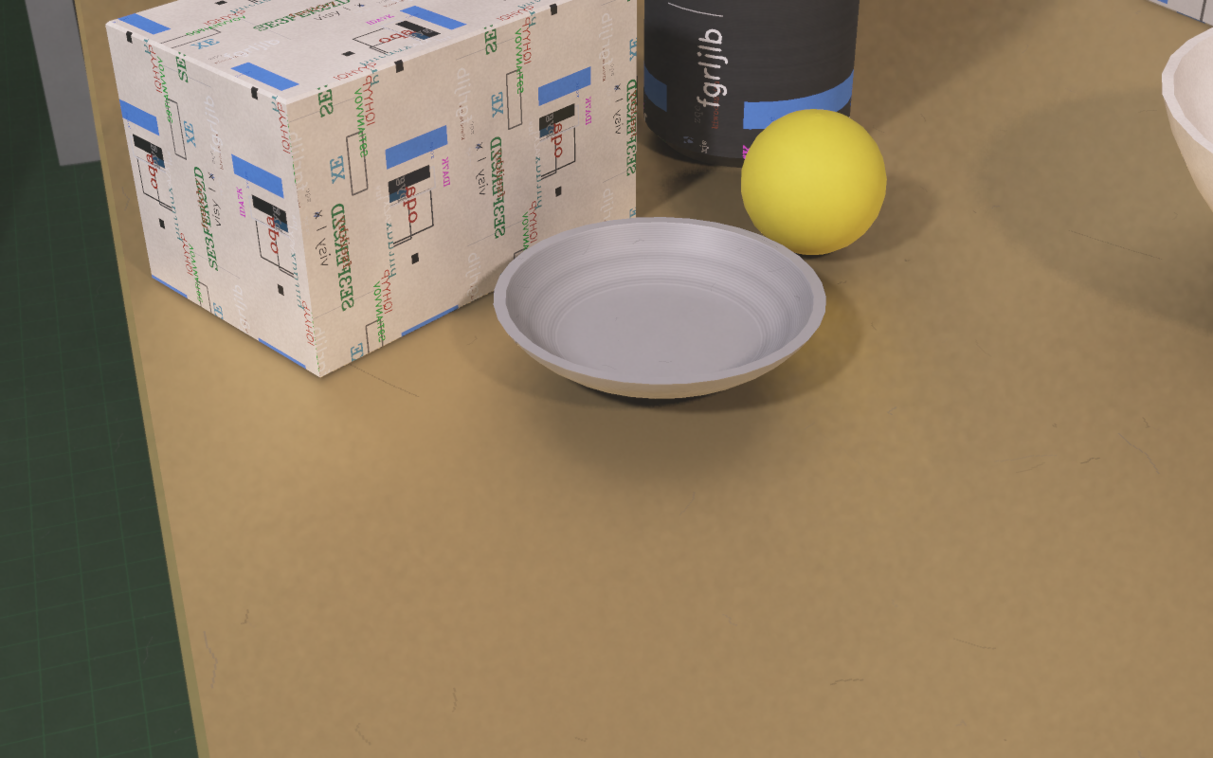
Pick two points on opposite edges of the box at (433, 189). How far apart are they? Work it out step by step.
True size ≈ 13.7 cm
Edges: (135, 189), (635, 189)
Size in the image = 635 − 135 = 500 px
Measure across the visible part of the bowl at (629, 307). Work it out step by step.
True size ≈ 8.1 cm
Edges: (495, 307), (824, 307)
Size in the image = 824 − 495 = 329 px
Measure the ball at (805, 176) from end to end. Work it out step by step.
True size ≈ 3.9 cm
Edges: (751, 147), (878, 215)
Size in the image = √((878 − 751)² + (215 − 147)²) = 144 px
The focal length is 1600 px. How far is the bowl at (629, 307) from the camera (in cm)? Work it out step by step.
Distance from the camera = focal length × true size / size in the image = 1600 × 8.1 / 329 = 39.4 cm
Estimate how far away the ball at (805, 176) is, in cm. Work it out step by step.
Distance from the camera = focal length × true size / size in the image = 1600 × 3.9 / 144 = 43.3 cm
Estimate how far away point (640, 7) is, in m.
0.614
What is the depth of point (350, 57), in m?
0.377
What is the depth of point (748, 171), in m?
0.435
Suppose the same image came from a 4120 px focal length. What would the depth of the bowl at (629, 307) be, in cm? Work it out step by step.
Distance from the camera = focal length × true size / size in the image = 4120 × 8.1 / 329 = 101.4 cm
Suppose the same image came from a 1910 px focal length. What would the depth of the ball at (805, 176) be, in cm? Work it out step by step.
Distance from the camera = focal length × true size / size in the image = 1910 × 3.9 / 144 = 51.7 cm
